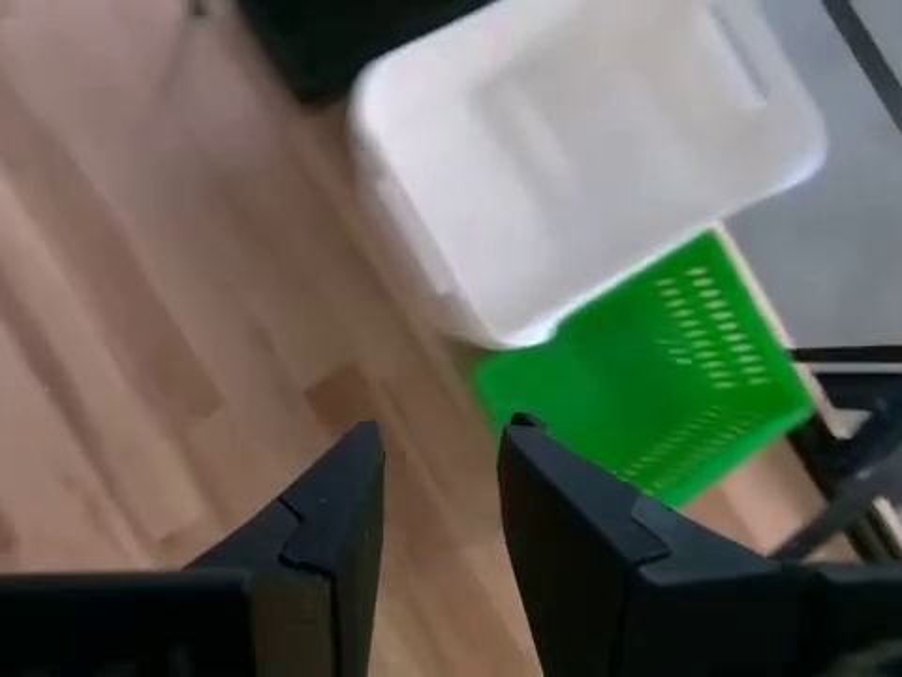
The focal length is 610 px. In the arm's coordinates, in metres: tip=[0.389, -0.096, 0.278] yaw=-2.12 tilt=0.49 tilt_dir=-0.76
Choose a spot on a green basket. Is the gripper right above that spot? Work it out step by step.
Green basket: at (662, 386)
Where the gripper would land: (352, 420)
Gap right in the picture ≈ 0.186 m
Gap up in the picture ≈ 0.022 m
Picture right, in the arm's axes = (cos(yaw), sin(yaw)) = (cos(-2.12), sin(-2.12)) = (-0.522, -0.853)
Picture up, in the arm's axes = (-sin(yaw), cos(yaw)) = (0.853, -0.522)
Move = gap right × picture right + gap up × picture up = 0.186 × (-0.522, -0.853) + 0.022 × (0.853, -0.522) = (-0.078, -0.170) m
Target = tip + move = (0.389, -0.096) + (-0.078, -0.170) = (0.311, -0.266) m
Length of the move = √((-0.078)² + (-0.170)²) = 0.187 m
Lined up (within 0.02 m)? 0.187 ≥ 0.02, so no
